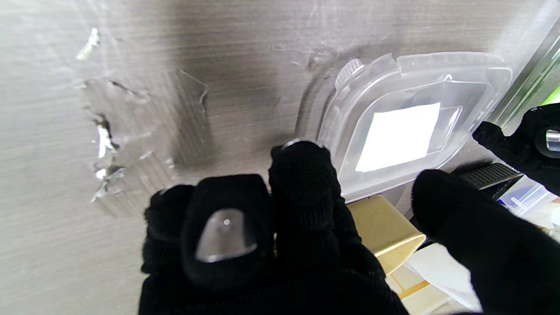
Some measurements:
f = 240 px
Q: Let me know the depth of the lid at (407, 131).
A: Maybe 20.1 centimeters.
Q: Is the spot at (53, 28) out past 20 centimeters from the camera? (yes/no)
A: No.
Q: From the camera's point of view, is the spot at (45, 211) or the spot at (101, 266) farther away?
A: the spot at (101, 266)
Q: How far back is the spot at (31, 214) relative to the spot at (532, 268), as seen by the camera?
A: About 3.8 centimeters.
